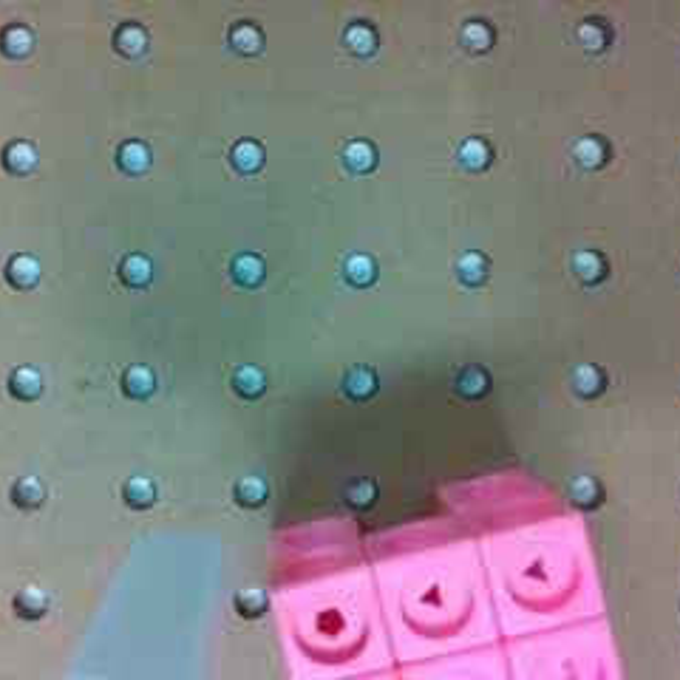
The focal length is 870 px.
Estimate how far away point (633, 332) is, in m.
0.194
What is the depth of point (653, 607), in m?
0.198
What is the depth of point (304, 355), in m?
0.195
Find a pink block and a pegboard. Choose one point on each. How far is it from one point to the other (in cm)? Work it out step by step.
Pink block: pixel (426, 562), depth ≈ 15.8 cm
Pegboard: pixel (304, 97), depth ≈ 19.1 cm
Offset in the image plane ≈ 9.6 cm
Depth offset = 19.1 - 15.8 = 3.3 cm
Distance = √(offset in the image plane² + depth offset²) = √(9.6² + 3.3²) = 10.2 cm
